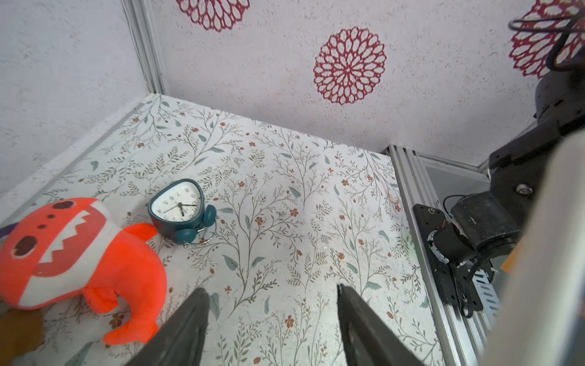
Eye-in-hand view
Query: To make the orange shark toy bump the teal alarm clock by a sideways shove, should the shove go leftward or rightward, as the camera sees it?
Result: rightward
Query: If you cut out the teal alarm clock and the orange shark toy and pasted them in a row reversing their left-to-right order, which would be leftmost, the teal alarm clock or the orange shark toy?
Result: the teal alarm clock
